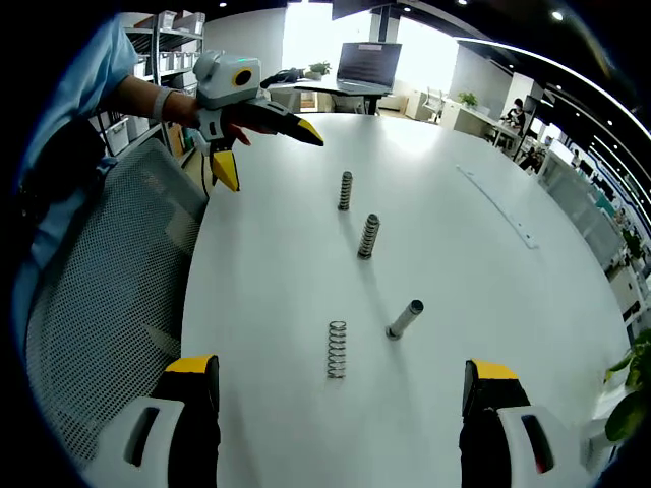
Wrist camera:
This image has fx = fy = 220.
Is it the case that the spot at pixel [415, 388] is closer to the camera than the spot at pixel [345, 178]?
yep

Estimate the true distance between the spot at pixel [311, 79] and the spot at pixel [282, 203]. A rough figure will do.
roughly 3.31 meters

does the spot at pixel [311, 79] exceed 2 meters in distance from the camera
yep

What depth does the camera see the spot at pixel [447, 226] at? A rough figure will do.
Roughly 0.31 meters.

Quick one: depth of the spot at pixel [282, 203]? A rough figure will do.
Looks like 0.31 meters.

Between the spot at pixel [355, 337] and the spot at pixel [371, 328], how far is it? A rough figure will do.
approx 0.02 meters

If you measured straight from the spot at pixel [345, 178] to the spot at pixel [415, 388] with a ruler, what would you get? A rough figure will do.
Roughly 0.25 meters in a straight line.

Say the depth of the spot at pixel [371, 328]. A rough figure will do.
Its depth is about 0.20 meters.

